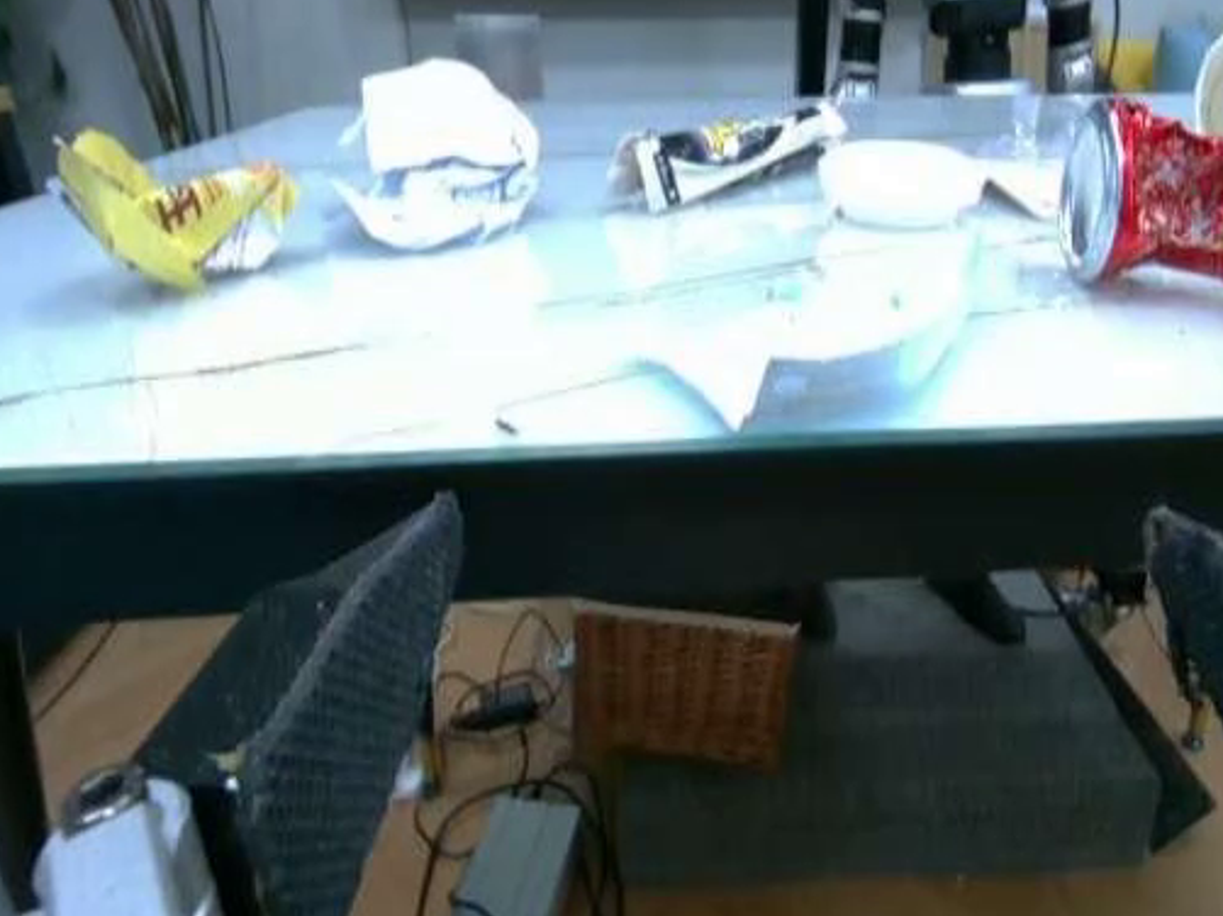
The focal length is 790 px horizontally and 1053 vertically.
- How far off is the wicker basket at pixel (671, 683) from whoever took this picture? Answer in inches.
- approximately 42.8 in
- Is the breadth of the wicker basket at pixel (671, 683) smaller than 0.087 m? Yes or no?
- no
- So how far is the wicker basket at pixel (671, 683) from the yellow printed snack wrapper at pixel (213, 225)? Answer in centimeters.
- approximately 80.4 cm
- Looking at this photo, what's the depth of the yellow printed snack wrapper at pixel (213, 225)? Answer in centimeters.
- approximately 34.9 cm
